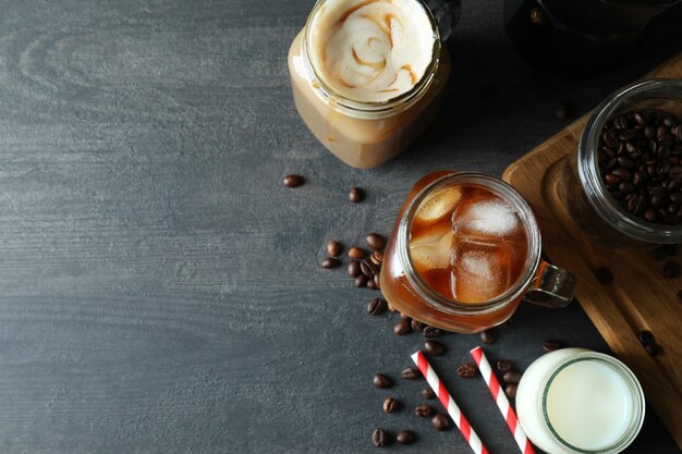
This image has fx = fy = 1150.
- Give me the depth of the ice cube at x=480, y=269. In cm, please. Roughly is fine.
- ~57 cm
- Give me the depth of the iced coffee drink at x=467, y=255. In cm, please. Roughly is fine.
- ~58 cm
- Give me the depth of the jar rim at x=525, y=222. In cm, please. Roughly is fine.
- ~58 cm
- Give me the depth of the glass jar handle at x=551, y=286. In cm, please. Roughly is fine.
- ~59 cm
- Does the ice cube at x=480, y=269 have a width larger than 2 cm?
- yes
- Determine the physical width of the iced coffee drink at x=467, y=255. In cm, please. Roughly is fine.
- ~9 cm
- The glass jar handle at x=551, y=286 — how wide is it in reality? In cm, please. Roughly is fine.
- ~3 cm
